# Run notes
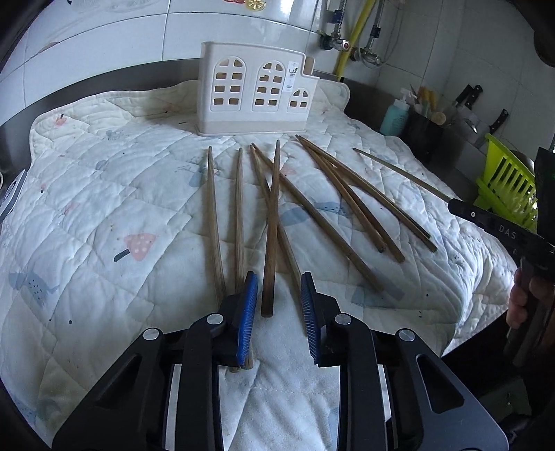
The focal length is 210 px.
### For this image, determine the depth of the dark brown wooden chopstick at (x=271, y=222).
~175 millimetres.

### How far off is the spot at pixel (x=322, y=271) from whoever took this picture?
~155 millimetres.

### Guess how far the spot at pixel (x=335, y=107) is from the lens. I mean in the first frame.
~532 millimetres.

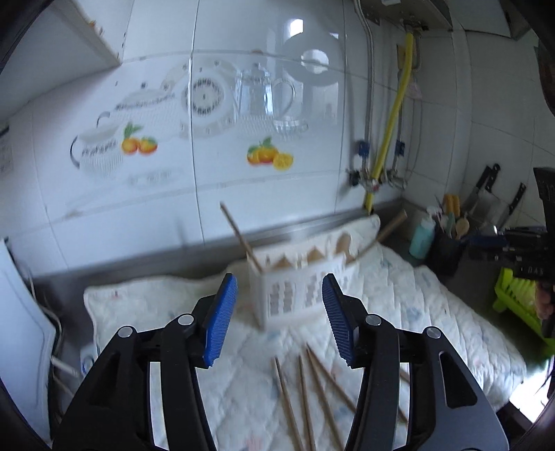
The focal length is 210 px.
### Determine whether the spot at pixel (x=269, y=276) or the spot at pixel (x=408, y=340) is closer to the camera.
The spot at pixel (x=408, y=340).

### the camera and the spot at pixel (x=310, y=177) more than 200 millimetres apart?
Yes.

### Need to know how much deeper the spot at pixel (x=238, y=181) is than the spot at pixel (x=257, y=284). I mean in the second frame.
~94 millimetres.

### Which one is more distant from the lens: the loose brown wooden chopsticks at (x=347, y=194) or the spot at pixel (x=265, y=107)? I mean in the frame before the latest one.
The spot at pixel (x=265, y=107).

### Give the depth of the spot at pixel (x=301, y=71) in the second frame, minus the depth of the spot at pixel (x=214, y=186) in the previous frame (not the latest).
148 millimetres.

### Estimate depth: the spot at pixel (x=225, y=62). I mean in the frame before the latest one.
~216 millimetres.

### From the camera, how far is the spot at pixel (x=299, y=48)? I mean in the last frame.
~319 millimetres.

